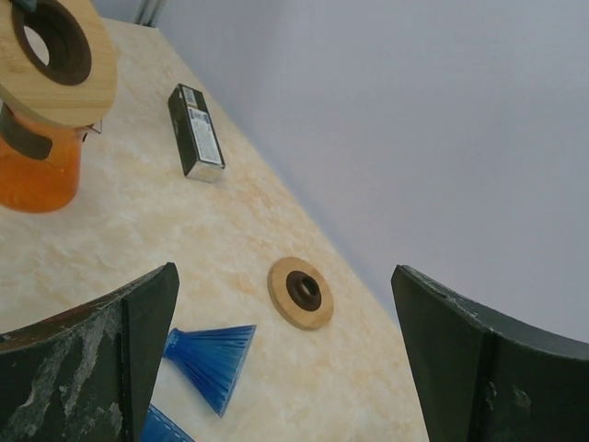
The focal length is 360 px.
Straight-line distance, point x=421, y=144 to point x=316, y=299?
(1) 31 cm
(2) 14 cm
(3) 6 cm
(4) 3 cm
(1)
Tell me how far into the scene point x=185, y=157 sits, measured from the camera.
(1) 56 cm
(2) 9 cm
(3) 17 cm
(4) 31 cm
(1)
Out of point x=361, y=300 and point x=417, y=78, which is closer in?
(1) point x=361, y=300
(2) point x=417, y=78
(2)
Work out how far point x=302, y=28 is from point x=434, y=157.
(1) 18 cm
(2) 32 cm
(2)
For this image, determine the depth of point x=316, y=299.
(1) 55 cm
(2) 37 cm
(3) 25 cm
(1)
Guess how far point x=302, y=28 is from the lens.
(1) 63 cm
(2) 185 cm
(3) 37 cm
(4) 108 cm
(1)
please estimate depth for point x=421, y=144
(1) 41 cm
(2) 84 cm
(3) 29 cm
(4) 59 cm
(4)
